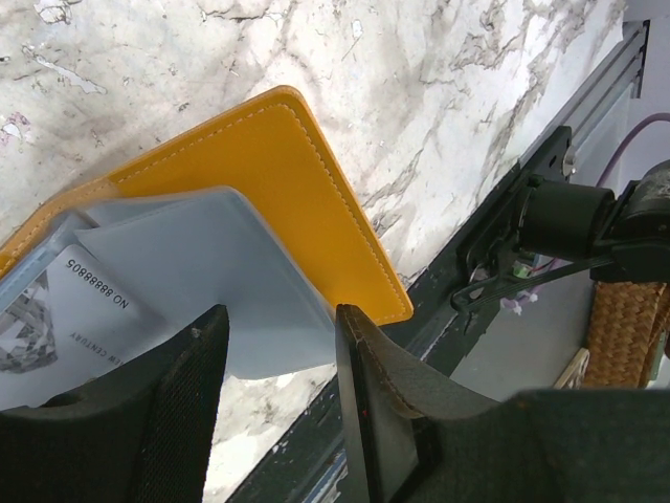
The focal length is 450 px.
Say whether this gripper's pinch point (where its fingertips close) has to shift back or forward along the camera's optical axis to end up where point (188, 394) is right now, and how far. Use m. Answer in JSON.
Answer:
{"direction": "back", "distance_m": 0.056}

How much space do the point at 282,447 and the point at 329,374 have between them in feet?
0.158

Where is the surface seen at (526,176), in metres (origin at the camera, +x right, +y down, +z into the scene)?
(0.160, -0.063, 0.393)

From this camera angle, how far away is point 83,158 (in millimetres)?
135

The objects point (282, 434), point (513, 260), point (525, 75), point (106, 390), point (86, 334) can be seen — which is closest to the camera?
point (106, 390)

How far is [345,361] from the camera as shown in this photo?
118 millimetres

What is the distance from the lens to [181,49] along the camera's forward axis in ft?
0.494

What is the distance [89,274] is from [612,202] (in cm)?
36.8

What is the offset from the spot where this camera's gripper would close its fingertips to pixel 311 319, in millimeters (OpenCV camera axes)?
(10, 2, 3)

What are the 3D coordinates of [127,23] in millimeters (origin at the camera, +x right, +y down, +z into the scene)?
(-64, -70, 135)

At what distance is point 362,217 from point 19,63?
0.345ft

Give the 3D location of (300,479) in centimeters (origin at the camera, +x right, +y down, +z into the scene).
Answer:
(-2.1, 13.8, 27.1)

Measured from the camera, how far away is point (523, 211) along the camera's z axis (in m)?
0.379

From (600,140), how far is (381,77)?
423 millimetres

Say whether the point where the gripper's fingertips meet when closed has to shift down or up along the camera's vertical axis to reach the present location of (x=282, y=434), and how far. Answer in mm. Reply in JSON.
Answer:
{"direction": "down", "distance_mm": 80}

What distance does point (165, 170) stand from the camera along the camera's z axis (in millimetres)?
122

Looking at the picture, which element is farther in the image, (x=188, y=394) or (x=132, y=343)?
(x=132, y=343)

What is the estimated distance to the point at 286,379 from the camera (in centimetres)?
23.7

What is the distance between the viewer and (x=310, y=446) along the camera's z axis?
0.270 meters

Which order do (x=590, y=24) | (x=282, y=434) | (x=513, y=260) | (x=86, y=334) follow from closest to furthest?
1. (x=86, y=334)
2. (x=282, y=434)
3. (x=513, y=260)
4. (x=590, y=24)

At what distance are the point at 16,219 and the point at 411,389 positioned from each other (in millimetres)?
120

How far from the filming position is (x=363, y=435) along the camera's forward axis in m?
0.090

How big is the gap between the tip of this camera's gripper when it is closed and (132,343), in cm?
5.2

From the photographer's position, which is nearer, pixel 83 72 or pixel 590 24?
pixel 83 72

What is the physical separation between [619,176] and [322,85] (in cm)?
60.1

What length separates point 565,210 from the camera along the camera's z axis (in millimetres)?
360

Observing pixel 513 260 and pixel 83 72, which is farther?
pixel 513 260
